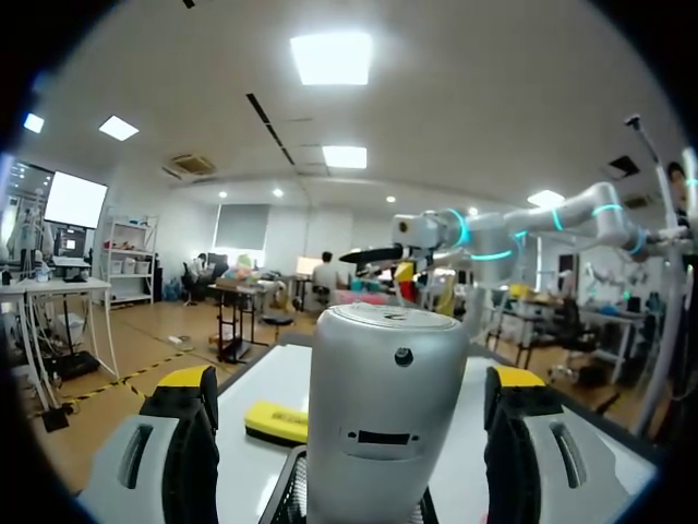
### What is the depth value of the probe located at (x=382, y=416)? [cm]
5.9

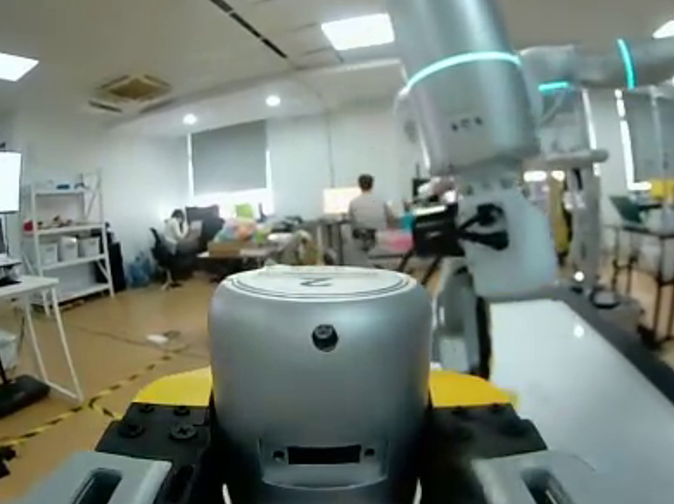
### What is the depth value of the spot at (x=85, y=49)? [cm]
234.4

